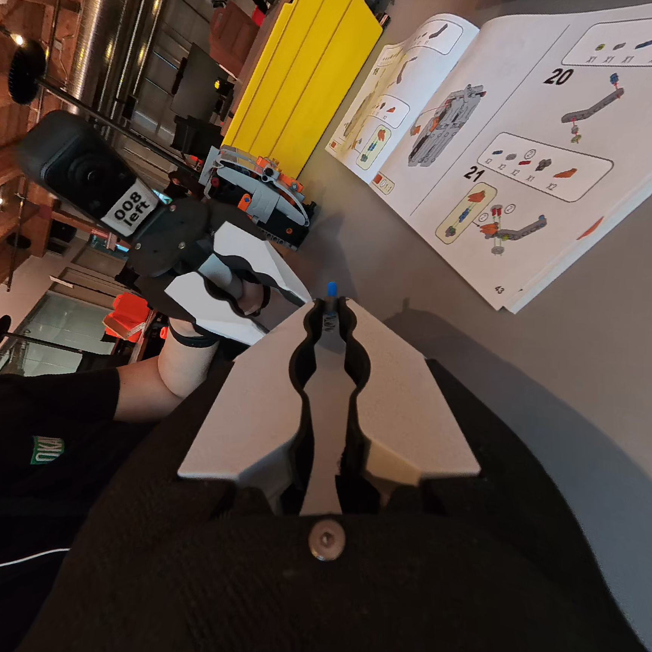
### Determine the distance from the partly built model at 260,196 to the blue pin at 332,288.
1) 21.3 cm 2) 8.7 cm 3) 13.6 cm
1

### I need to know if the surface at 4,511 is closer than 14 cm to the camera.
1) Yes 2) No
2

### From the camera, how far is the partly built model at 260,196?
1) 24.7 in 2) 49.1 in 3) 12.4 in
3

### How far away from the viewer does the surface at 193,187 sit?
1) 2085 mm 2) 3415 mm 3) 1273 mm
2

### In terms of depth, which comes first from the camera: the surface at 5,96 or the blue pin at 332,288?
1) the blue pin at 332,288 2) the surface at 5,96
1

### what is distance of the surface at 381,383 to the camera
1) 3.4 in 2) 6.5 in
1

